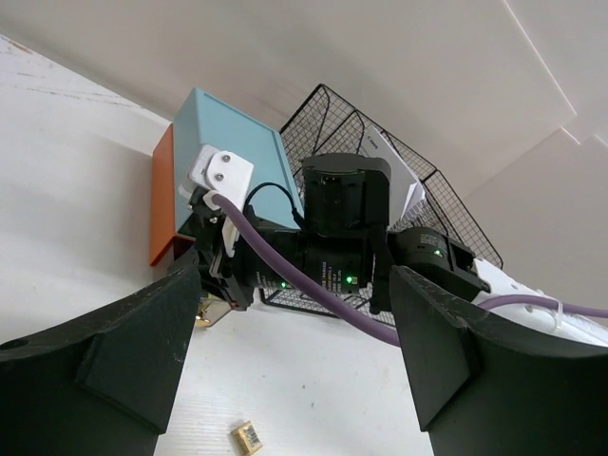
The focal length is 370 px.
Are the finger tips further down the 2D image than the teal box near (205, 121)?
yes

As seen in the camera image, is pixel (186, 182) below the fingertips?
no

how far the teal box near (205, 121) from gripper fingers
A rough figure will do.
about 42 centimetres

